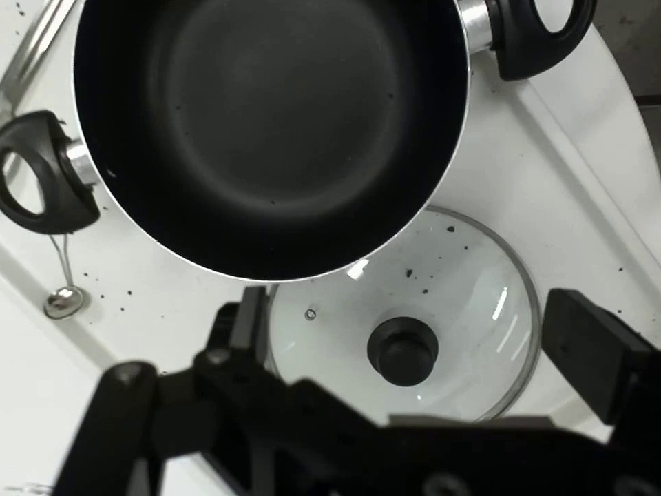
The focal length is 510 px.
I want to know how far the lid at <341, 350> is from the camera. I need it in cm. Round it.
48 cm or so.

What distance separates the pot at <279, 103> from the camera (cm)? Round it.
I'd say 43 cm.

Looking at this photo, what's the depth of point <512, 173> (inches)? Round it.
That's 17 in.

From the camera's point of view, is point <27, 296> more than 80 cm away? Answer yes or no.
no

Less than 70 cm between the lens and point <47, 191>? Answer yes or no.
yes

